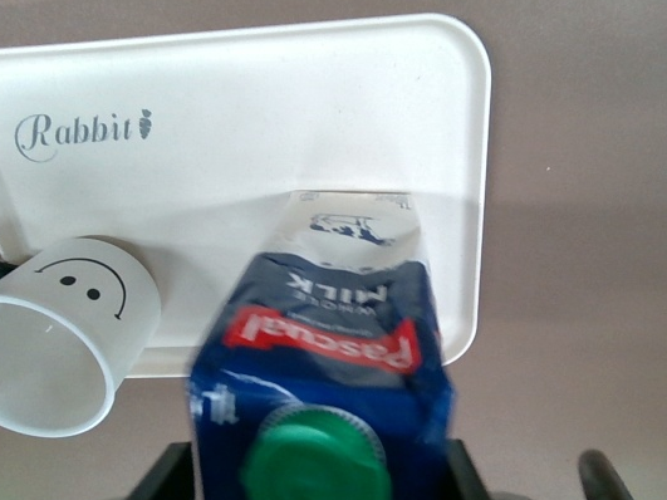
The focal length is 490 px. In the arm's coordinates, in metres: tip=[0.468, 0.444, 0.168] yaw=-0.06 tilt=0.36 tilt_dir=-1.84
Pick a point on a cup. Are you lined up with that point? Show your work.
Cup: at (42, 347)
Where the gripper would land: (316, 454)
Offset right in the image: about -0.186 m
Offset up in the image: about -0.045 m, ignoring height (the point only appears above the landing spot because of the viewpoint)
Image right, in the arm's axes = (cos(yaw), sin(yaw)) = (cos(-0.06), sin(-0.06)) = (0.998, -0.060)
Image up, in the arm's axes = (-sin(yaw), cos(yaw)) = (0.060, 0.998)
Move = offset right * image right + offset up * image up = -0.186 * (0.998, -0.060) + (-0.045) * (0.060, 0.998) = (-0.188, -0.034) m
Goal = tip + move = (0.468, 0.444) + (-0.188, -0.034) = (0.280, 0.410) m
Length of the move = sqrt((-0.188)^2 + (-0.034)^2) = 0.191 m
Lined up (within 0.02 m)? 0.191 >= 0.02, so no
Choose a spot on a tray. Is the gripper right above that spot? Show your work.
Tray: at (162, 146)
Where the gripper would land: (316, 454)
Offset right in the image: about -0.108 m
Offset up in the image: about 0.068 m
Image right, in the arm's axes = (cos(yaw), sin(yaw)) = (cos(-0.06), sin(-0.06)) = (0.998, -0.060)
Image up, in the arm's axes = (-sin(yaw), cos(yaw)) = (0.060, 0.998)
Move = offset right * image right + offset up * image up = -0.108 * (0.998, -0.060) + 0.068 * (0.060, 0.998) = (-0.104, 0.074) m
Goal = tip + move = (0.468, 0.444) + (-0.104, 0.074) = (0.364, 0.518) m
Length of the move = sqrt((-0.104)^2 + 0.074^2) = 0.128 m
Lined up (within 0.02 m)? 0.128 >= 0.02, so no
